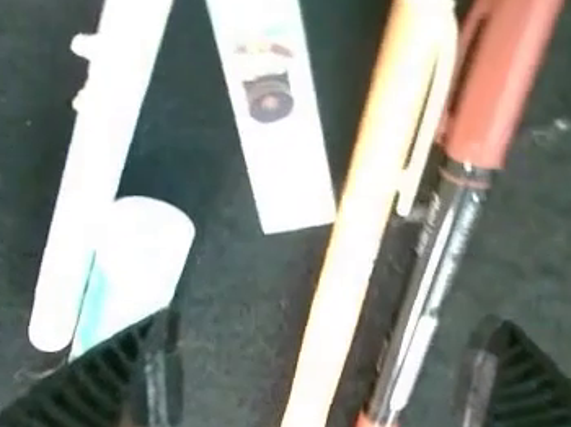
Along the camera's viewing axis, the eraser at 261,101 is 16.8 cm out.
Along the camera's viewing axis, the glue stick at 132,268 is 17.4 cm out.
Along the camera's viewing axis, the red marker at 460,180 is 17.4 cm out.
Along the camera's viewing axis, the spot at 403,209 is 18.3 cm out.
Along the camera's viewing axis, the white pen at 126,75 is 15.1 cm out.
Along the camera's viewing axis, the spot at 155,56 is 15.6 cm out.
